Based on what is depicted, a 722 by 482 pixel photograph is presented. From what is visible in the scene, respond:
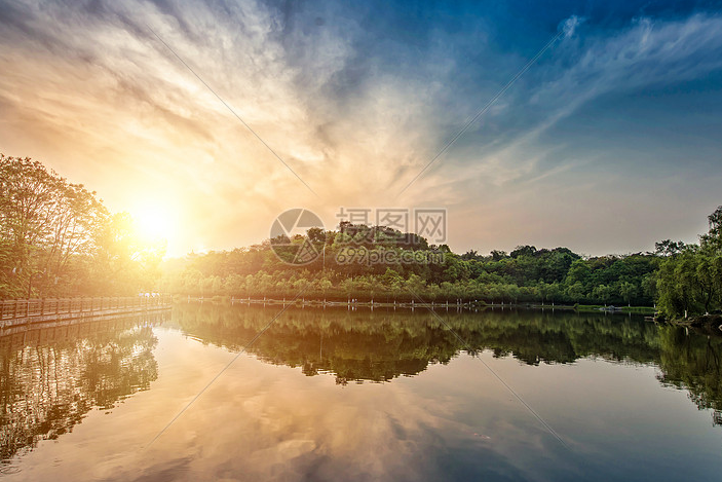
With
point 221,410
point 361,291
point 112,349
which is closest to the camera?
point 221,410

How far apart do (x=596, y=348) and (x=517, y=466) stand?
65.4 ft

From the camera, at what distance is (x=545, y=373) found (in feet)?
52.9

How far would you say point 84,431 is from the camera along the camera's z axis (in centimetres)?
833

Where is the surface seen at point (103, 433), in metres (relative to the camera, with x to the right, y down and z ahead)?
(-5.00, 3.73, 8.27)

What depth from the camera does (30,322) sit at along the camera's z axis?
2698cm

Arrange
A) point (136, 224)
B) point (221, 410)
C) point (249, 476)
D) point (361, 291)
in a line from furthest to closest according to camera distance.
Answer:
point (361, 291)
point (136, 224)
point (221, 410)
point (249, 476)

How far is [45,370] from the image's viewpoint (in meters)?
13.5

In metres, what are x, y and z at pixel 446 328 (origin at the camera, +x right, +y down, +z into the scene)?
(6.93, 7.13, 34.85)

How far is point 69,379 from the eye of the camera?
1245 cm

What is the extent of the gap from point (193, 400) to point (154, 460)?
4.01 metres

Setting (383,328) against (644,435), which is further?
(383,328)

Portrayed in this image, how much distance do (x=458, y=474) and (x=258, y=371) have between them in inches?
379

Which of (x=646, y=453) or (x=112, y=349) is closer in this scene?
(x=646, y=453)

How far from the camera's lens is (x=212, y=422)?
925 centimetres

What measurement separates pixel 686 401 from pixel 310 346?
1511cm

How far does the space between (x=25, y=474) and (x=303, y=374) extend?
8.90 m

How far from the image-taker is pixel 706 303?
4399cm

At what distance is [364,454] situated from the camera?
7.77 metres

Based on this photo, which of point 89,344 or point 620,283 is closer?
point 89,344

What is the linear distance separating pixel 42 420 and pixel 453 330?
28.3 m

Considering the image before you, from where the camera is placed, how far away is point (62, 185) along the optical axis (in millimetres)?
37108

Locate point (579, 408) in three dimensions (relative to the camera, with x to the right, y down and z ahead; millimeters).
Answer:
(5721, 4389, 11257)
